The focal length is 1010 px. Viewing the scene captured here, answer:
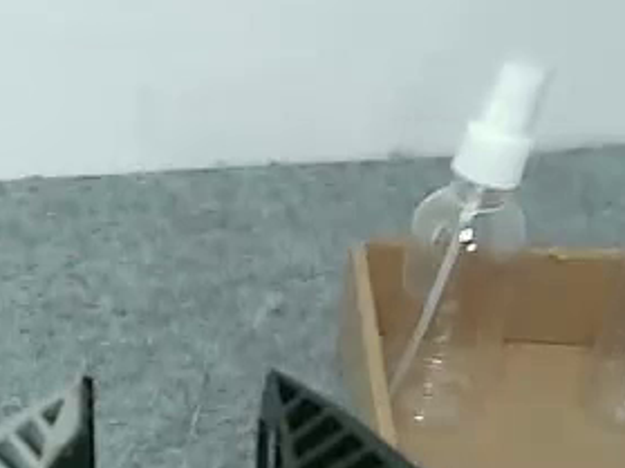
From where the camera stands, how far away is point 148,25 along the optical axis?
18.36 inches

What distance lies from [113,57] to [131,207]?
2.94 inches

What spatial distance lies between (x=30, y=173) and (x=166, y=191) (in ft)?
0.264

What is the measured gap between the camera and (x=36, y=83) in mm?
473

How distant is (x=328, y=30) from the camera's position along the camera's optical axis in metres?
0.484

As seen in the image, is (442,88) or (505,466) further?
(442,88)

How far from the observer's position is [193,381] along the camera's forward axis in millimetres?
373

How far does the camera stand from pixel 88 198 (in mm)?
458

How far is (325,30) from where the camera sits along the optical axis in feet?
1.587

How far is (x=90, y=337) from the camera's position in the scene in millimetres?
388

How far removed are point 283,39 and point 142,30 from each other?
0.067m

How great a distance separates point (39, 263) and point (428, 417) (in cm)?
17.4

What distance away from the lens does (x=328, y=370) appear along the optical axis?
388 millimetres

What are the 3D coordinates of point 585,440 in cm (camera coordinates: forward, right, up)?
(37.7, 9.8, -7.4)

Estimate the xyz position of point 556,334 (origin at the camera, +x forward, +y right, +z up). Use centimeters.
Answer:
(41.1, 9.5, -4.0)

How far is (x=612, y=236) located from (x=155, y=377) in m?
0.223

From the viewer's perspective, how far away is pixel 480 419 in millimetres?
380

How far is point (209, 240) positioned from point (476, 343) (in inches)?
4.97

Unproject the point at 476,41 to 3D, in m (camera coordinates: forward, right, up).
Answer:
(0.499, 0.078, 0.093)
